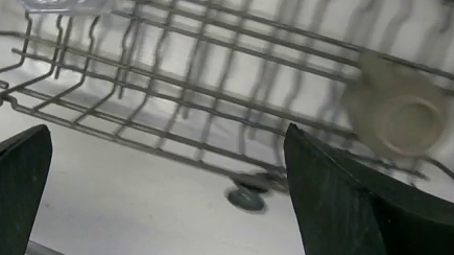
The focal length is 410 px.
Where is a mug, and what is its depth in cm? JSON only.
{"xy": [397, 112], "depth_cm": 26.8}
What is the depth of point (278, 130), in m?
0.34
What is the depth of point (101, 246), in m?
0.40
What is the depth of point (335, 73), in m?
0.33
